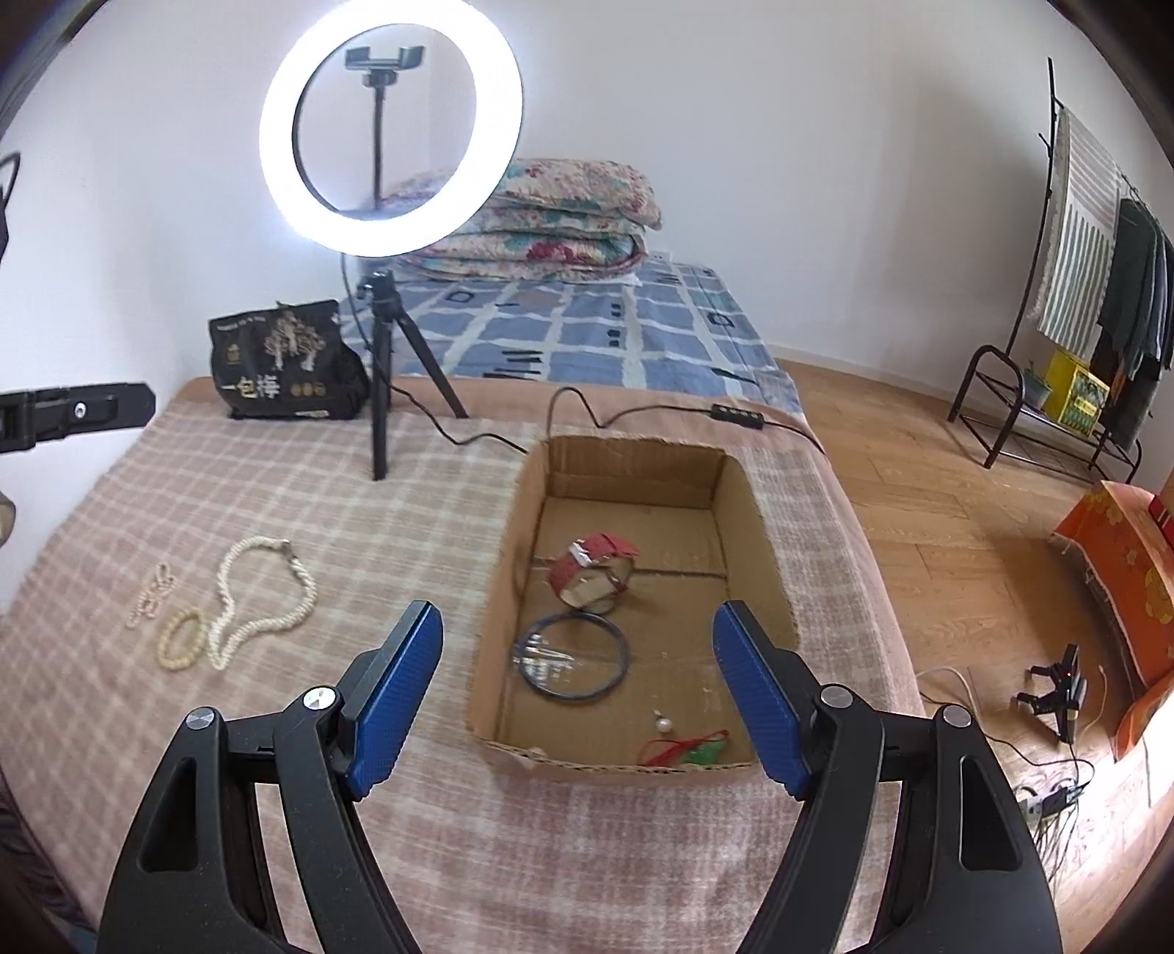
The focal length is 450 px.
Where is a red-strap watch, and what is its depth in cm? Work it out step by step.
Location: (596, 564)
Endpoints: (568, 604), (619, 537)
Size in the image = sqrt((619 - 568)^2 + (604 - 537)^2) = 84 px
Real size ≈ 5.6 cm
Depth = focal length * real size / size in the image = 450 * 5.6 / 84 = 30.0 cm
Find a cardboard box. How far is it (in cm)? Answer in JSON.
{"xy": [682, 501], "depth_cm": 39.4}
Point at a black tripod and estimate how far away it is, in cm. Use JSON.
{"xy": [381, 293], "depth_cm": 37.5}
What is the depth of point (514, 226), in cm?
96.6
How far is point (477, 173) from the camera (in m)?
0.282
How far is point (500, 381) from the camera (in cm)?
57.3
